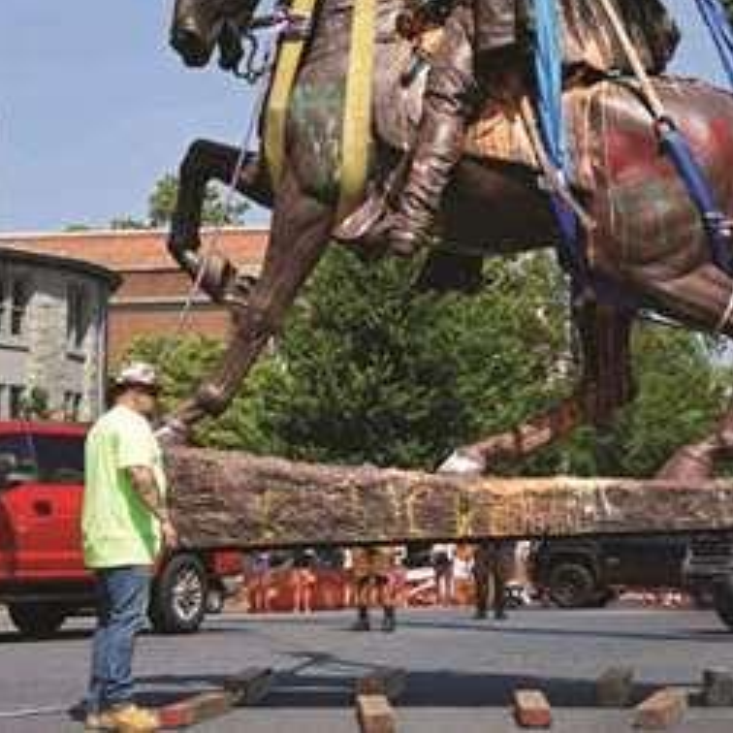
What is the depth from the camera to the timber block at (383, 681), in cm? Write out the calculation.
Edge pixels: (356, 680), (405, 686)
Physical size parallel to the image plane ≈ 20.8 cm
Size in pixels = √((405 − 356)² + (686 − 680)²) = 49 px
Focal length ≈ 2410 px
Distance = focal length × physical size / size in pixels = 2410 × 20.8 / 49 = 1023.0 cm
